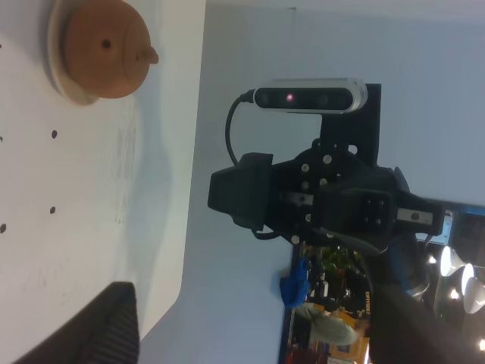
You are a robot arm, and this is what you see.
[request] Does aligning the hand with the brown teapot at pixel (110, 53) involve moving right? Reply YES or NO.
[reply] NO
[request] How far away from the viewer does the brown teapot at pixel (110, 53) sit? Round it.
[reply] That's 15 inches.
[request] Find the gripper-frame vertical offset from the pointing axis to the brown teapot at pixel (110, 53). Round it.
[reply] 1 inch up in the wrist view.
